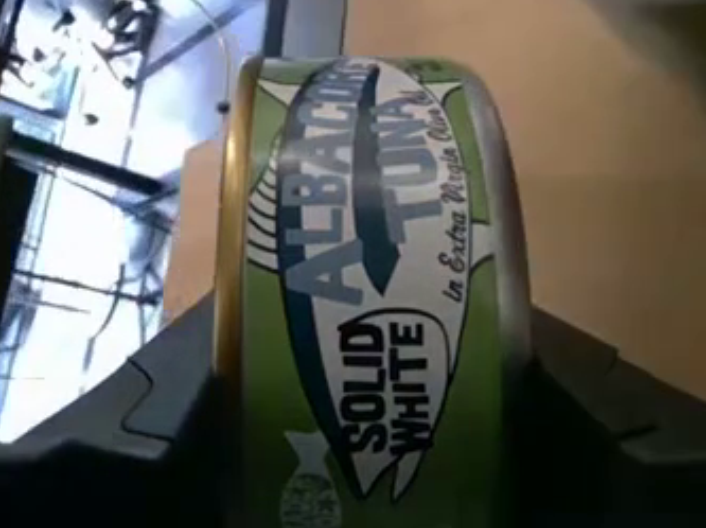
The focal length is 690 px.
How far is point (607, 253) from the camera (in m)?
0.155
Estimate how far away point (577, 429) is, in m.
0.065
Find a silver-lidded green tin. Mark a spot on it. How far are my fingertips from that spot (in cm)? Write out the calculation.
Where the fingertips would meet: at (360, 302), depth ≈ 10.9 cm
Silver-lidded green tin: at (374, 348), depth ≈ 7.5 cm
Forward = object depth − fingertip depth = 7.5 − 10.9 = -3.4 cm
Right of the fingertips ≈ -0.2 cm
Down from the fingertips ≈ -0.1 cm
Straight-line distance = √(forward² + right² + down²) = √((-3.4)² + (-0.2)² + (-0.1)²) = 3.4 cm
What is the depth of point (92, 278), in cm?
266.5
